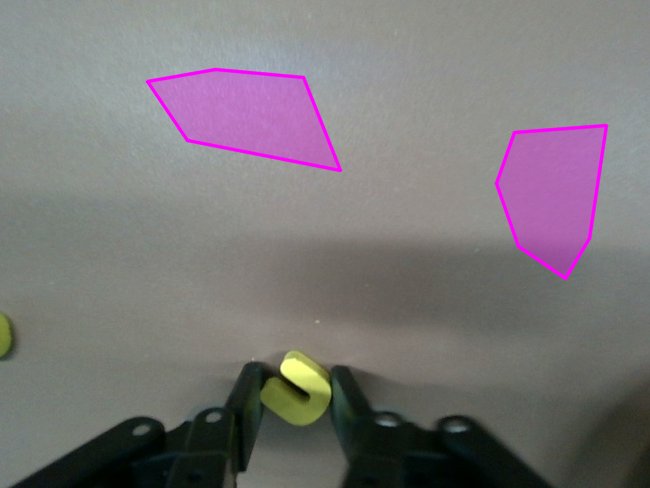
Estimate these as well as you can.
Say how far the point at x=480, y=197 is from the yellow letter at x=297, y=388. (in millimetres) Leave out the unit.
102
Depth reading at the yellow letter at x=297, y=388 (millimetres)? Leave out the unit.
157
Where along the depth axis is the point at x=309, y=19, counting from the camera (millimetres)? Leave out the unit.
138
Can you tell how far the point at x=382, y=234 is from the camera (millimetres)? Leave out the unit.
146
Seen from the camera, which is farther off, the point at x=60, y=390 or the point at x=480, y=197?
point at x=60, y=390
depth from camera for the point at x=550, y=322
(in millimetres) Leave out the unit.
146
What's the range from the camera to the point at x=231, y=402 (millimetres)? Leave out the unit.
129
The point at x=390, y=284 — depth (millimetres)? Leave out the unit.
148
